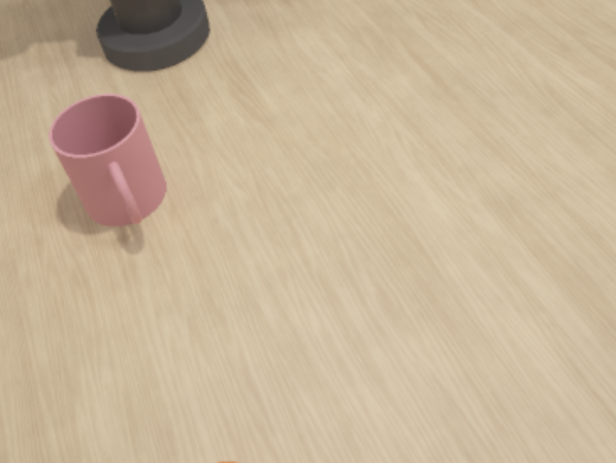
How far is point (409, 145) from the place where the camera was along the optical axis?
655mm

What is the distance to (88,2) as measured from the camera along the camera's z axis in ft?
2.917

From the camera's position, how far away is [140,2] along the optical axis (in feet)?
2.398

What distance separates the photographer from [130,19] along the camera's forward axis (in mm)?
749

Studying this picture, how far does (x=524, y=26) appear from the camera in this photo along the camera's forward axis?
2.483 ft
